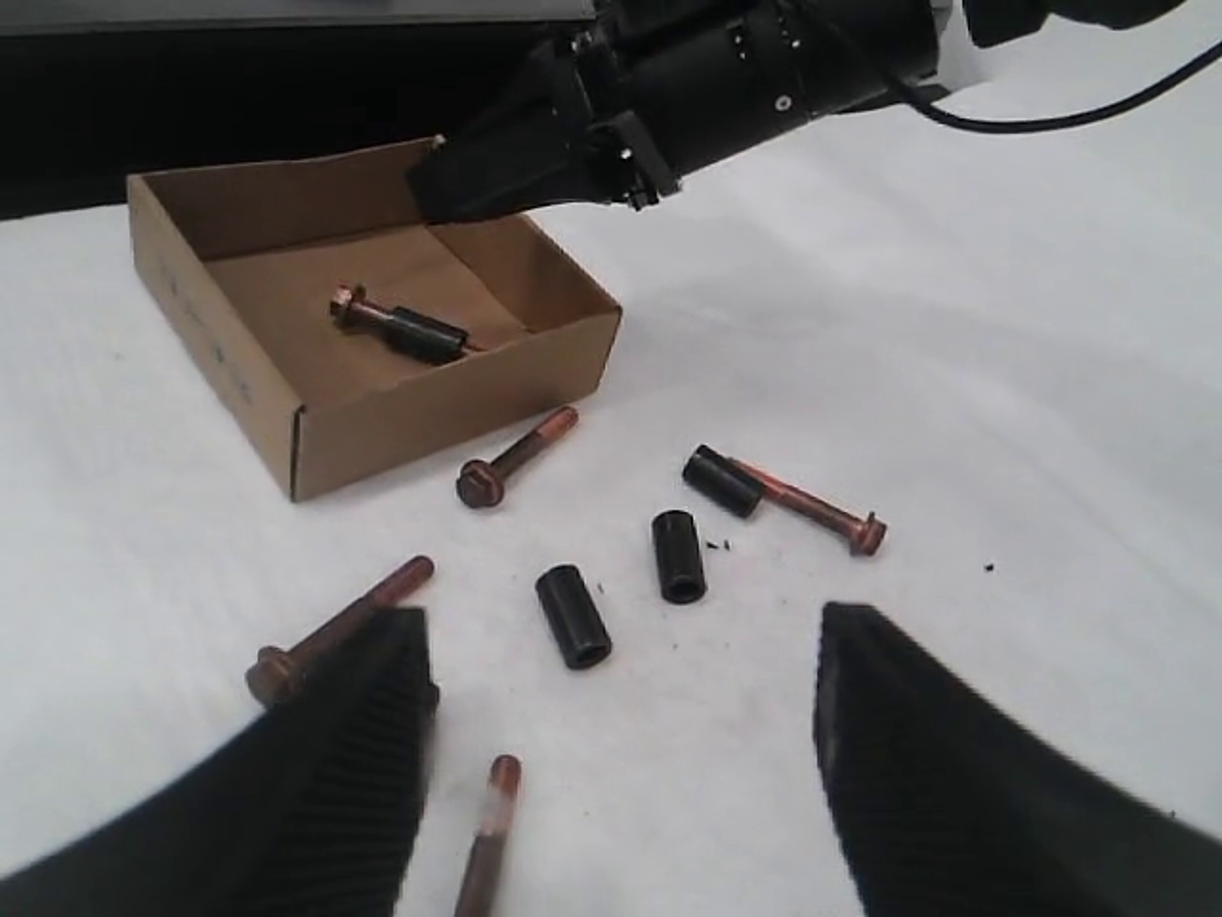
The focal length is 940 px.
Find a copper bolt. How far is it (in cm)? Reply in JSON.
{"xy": [277, 673], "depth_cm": 28.8}
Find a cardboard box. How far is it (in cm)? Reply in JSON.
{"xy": [249, 249], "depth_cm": 44.6}
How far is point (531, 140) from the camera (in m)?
0.337
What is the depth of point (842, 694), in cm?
9.6
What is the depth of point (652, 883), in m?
0.285
